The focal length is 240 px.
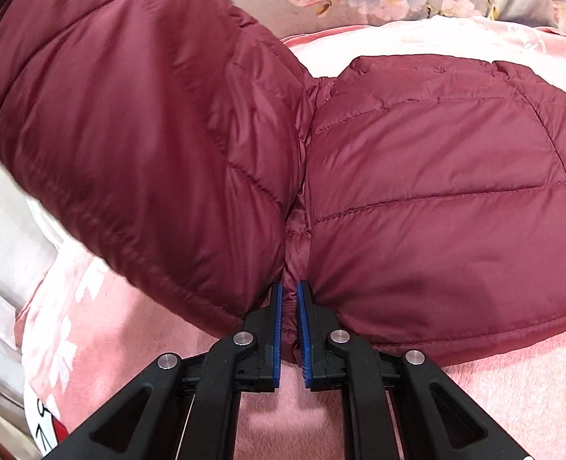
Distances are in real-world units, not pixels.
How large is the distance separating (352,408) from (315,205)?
0.335 feet

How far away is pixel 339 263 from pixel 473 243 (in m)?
0.06

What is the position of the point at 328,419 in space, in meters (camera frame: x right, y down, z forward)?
(0.020, 0.086, 0.084)

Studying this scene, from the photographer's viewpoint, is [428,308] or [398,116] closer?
[428,308]

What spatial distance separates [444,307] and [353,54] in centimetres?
46.4

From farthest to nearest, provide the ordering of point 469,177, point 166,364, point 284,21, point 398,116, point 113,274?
point 284,21 > point 113,274 > point 398,116 > point 469,177 > point 166,364

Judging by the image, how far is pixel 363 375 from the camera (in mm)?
58

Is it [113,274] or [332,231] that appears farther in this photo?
[113,274]

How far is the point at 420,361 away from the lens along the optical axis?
60 millimetres

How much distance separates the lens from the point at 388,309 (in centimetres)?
8.8

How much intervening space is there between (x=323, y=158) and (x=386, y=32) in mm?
496

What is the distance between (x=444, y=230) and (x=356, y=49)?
460mm

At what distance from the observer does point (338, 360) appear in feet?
0.23

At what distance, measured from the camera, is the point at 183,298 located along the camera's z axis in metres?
0.08

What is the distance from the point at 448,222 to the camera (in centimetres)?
8.3

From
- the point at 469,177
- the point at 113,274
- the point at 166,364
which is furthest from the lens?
the point at 113,274

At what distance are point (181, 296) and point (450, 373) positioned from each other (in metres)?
0.12

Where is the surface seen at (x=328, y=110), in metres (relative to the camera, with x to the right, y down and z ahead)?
(0.033, -0.087, 0.161)

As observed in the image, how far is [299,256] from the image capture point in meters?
0.12

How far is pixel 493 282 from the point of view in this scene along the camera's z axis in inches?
2.47

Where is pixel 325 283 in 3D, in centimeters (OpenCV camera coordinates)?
(2.0, 2.5, 11.0)

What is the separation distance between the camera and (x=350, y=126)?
5.33 inches

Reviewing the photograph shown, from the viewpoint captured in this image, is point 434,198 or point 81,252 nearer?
point 434,198
